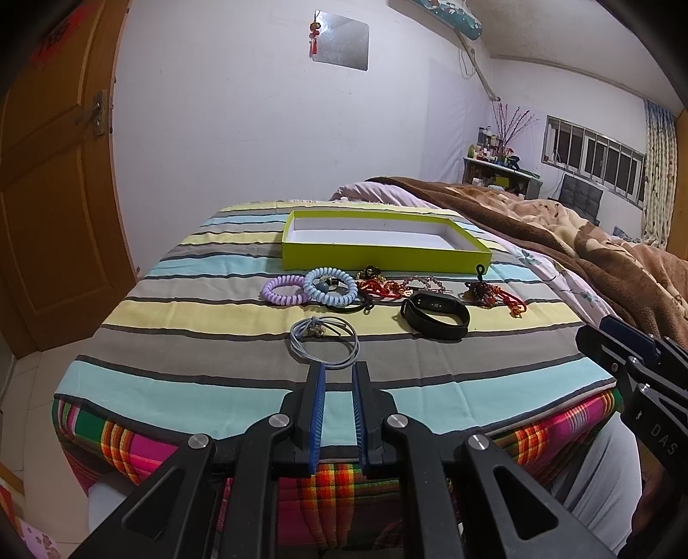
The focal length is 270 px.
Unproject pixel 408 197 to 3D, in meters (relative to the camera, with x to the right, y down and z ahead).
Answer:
(0.209, -0.319, 0.759)

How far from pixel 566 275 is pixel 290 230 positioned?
647mm

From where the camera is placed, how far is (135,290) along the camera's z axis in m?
0.256

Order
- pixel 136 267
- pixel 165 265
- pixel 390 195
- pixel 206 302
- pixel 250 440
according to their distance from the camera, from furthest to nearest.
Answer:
pixel 136 267 → pixel 390 195 → pixel 165 265 → pixel 206 302 → pixel 250 440

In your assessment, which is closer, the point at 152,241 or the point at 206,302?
the point at 206,302

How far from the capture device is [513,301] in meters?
0.275

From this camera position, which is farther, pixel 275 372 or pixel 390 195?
pixel 390 195

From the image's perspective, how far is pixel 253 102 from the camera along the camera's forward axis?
3.344 ft

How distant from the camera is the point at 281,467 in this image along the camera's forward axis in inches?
2.51

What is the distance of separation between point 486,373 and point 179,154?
1.426m

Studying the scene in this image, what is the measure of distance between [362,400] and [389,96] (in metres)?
1.957

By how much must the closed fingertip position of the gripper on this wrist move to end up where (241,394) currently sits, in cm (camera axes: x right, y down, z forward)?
(-6.7, 2.8, 3.0)

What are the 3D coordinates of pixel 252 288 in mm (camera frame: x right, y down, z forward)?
(-95, -13, 273)

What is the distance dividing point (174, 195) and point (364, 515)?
1.429 meters

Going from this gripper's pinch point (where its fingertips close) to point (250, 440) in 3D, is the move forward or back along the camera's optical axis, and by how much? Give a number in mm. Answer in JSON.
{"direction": "back", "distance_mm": 65}

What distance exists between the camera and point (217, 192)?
1.188 meters

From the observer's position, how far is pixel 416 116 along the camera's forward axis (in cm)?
158.9

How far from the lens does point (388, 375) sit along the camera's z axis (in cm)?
18.5

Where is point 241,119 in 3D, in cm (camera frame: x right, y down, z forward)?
(-51.1, -92.2, 104.1)

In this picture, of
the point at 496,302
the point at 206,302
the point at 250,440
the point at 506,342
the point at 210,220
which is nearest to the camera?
the point at 250,440

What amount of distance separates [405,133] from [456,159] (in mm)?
750

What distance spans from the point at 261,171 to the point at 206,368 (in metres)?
1.358

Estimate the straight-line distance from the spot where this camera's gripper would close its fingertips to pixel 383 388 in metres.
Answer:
0.059

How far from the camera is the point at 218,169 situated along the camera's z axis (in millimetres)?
1125

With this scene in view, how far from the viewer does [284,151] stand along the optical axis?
1266mm

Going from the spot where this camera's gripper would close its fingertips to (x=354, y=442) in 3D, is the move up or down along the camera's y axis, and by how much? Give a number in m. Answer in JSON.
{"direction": "down", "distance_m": 0.047}

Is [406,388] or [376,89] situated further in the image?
[376,89]
